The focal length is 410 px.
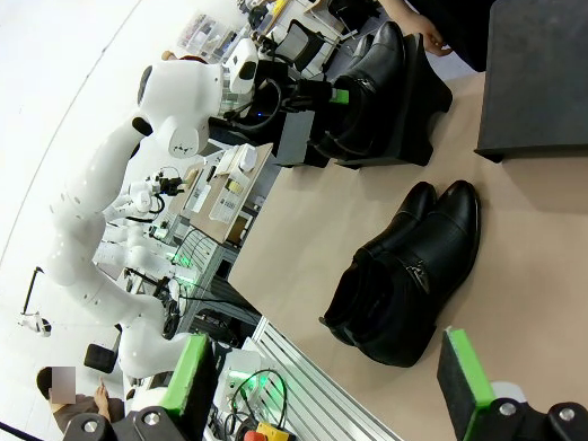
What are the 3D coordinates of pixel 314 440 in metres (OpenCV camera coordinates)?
(0.039, 0.469, 0.785)

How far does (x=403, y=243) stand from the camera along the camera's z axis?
1.679 feet

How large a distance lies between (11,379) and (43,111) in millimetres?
3066

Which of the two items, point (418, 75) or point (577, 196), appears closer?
point (577, 196)

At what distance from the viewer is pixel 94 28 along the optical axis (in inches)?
166.02

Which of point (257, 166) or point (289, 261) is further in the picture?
point (257, 166)

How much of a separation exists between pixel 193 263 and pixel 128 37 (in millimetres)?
3579

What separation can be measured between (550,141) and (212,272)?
6.153 ft

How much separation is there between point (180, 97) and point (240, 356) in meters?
0.77

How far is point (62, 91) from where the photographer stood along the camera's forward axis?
4.23m

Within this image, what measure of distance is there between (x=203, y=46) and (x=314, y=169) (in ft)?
14.70

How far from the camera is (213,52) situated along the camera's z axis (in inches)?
193.74

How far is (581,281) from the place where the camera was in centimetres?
34.8

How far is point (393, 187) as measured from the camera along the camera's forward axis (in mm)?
736

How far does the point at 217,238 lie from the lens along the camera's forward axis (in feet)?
7.10

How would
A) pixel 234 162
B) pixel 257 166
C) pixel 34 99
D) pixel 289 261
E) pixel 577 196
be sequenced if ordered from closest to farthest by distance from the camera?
pixel 577 196 → pixel 289 261 → pixel 257 166 → pixel 234 162 → pixel 34 99

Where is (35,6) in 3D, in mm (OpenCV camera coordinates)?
(-3208, -2642, 3823)

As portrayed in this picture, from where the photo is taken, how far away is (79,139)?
4.44m

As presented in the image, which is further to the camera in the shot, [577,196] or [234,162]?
[234,162]

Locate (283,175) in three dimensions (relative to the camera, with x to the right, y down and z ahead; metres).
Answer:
(-0.032, -0.142, 1.281)

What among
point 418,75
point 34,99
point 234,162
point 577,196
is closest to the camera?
point 577,196

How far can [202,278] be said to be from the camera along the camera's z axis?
207.4 centimetres

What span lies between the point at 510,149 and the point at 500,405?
439 millimetres
